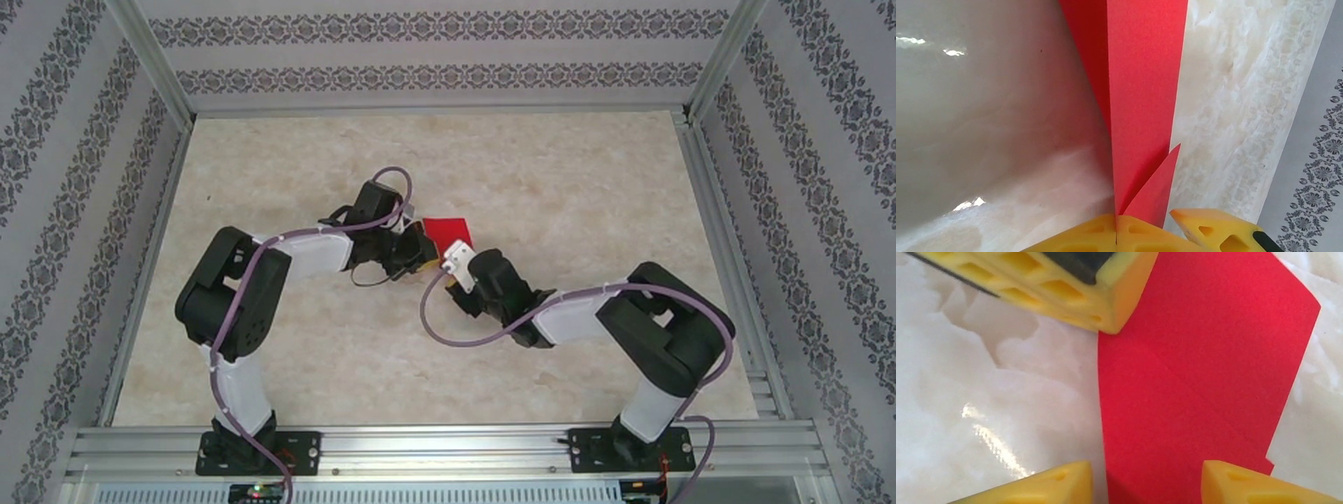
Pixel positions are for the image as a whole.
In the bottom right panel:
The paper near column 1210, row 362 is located 6.8 centimetres from the end effector's fingertips.
